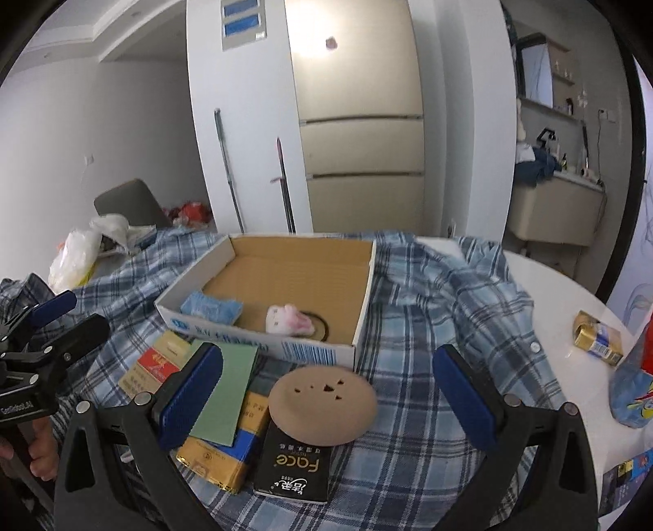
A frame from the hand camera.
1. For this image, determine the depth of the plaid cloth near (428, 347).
0.224 m.
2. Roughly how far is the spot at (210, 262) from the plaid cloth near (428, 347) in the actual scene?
0.317 m.
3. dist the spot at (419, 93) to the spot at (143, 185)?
1.248 m.
